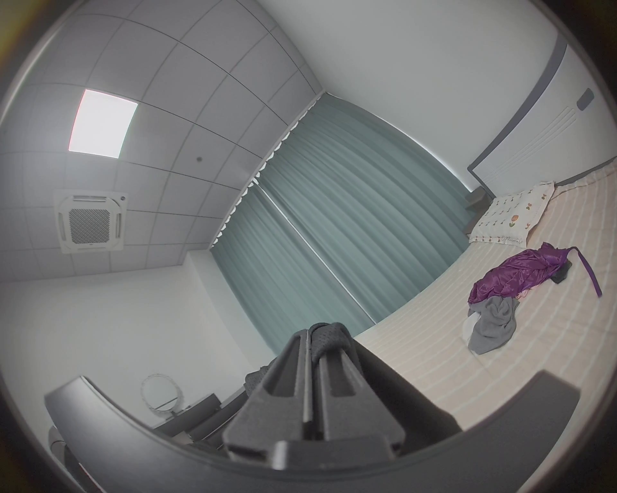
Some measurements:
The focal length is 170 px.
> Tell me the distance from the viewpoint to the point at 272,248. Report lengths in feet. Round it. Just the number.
7
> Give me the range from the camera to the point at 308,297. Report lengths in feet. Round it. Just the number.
7
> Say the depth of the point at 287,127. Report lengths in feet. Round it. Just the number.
7
